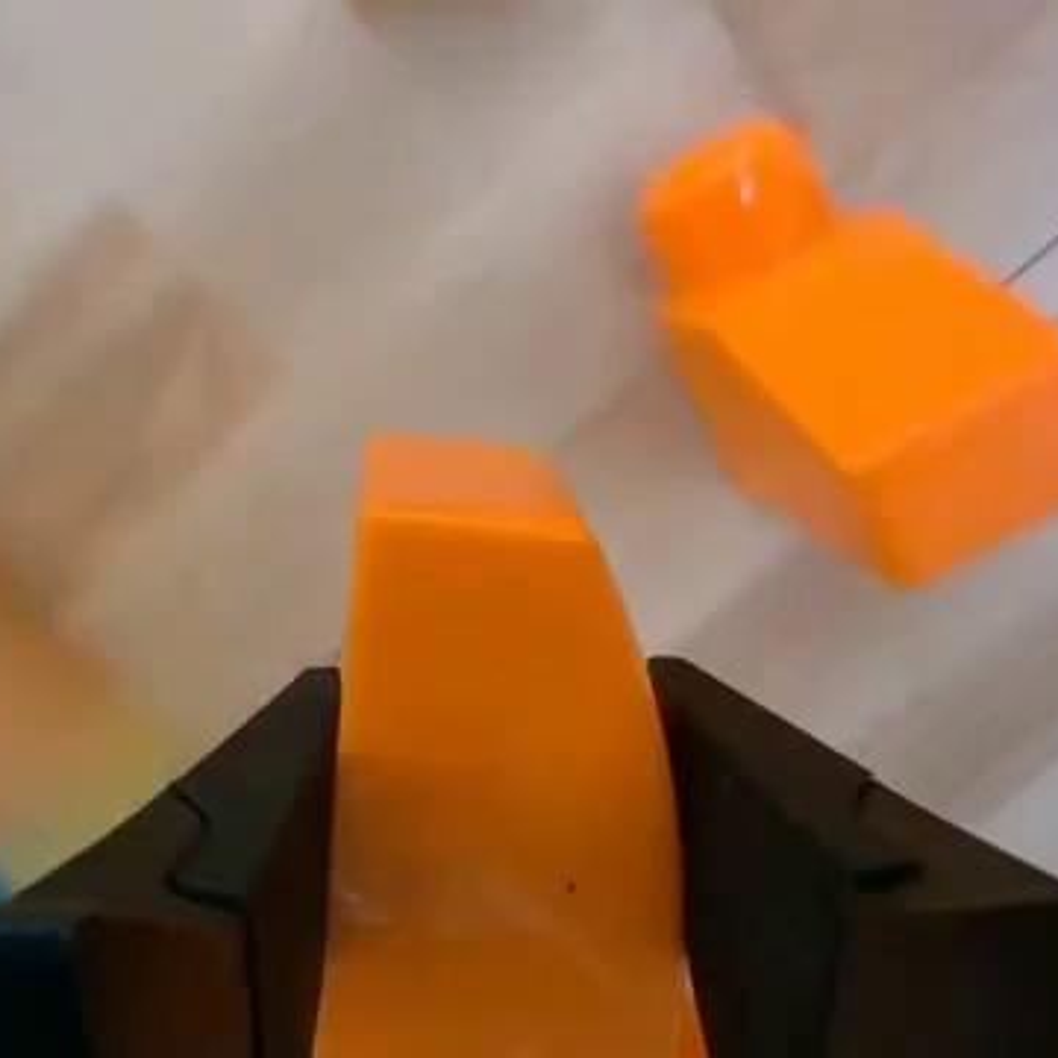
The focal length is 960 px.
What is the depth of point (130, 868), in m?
0.06
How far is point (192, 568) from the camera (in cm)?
18.2
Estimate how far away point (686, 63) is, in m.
0.16
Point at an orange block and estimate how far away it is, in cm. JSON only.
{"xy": [900, 398], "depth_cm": 11.7}
